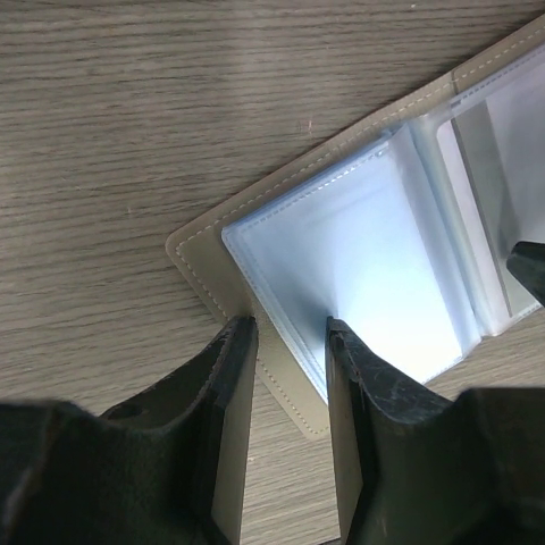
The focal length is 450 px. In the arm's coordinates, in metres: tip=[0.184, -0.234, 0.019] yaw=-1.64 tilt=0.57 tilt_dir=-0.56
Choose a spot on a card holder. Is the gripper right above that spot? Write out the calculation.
Card holder: at (394, 243)
Spot straight below the gripper: (286, 325)
Offset right in the image ≈ 0.036 m
Offset up in the image ≈ 0.028 m
Image right, in the arm's axes = (cos(yaw), sin(yaw)) = (cos(-1.64), sin(-1.64)) = (-0.069, -0.998)
Image up, in the arm's axes = (-sin(yaw), cos(yaw)) = (0.998, -0.069)
Move = offset right × image right + offset up × image up = 0.036 × (-0.069, -0.998) + 0.028 × (0.998, -0.069) = (0.025, -0.038) m
New position = tip + move = (0.184, -0.234) + (0.025, -0.038) = (0.209, -0.272) m
Length of the move = √(0.025² + (-0.038)²) = 0.045 m
Lined up (within 0.02 m)? 0.045 ≥ 0.02, so no
